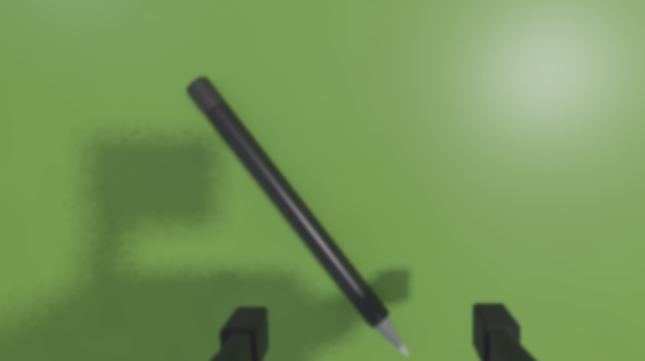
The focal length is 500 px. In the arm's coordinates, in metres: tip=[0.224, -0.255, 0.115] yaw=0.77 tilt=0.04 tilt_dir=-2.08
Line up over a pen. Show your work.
Pen: pixel (294, 207)
Where the gripper would land: (375, 259)
Gap right in the image: about -0.033 m
Gap up in the image: about 0.025 m
Image right, in the arm's axes = (cos(yaw), sin(yaw)) = (cos(0.77), sin(0.77)) = (0.718, 0.696)
Image up, in the arm's axes = (-sin(yaw), cos(yaw)) = (-0.696, 0.718)
Move = gap right * image right + gap up * image up = -0.033 * (0.718, 0.696) + 0.025 * (-0.696, 0.718) = (-0.041, -0.005) m
Target = tip + move = (0.224, -0.255) + (-0.041, -0.005) = (0.183, -0.260) m
Length of the move = sqrt((-0.041)^2 + (-0.005)^2) = 0.041 m
Lined up to begin with (within 0.02 m)? 0.041 >= 0.02, so no
